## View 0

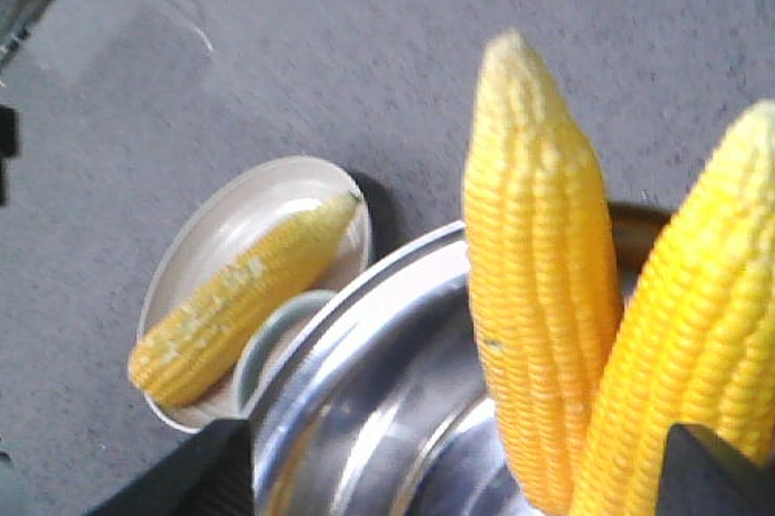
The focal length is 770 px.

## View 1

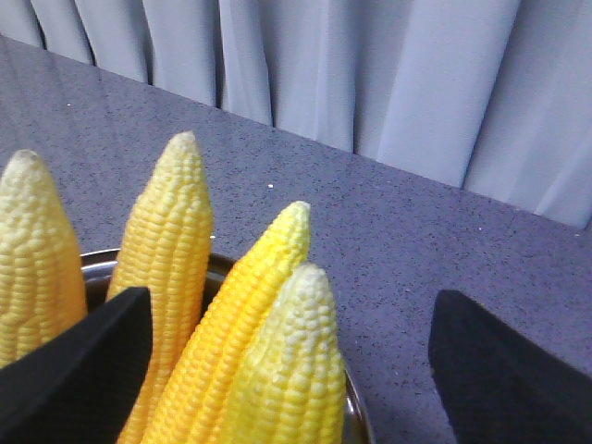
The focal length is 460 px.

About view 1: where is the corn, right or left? Left.
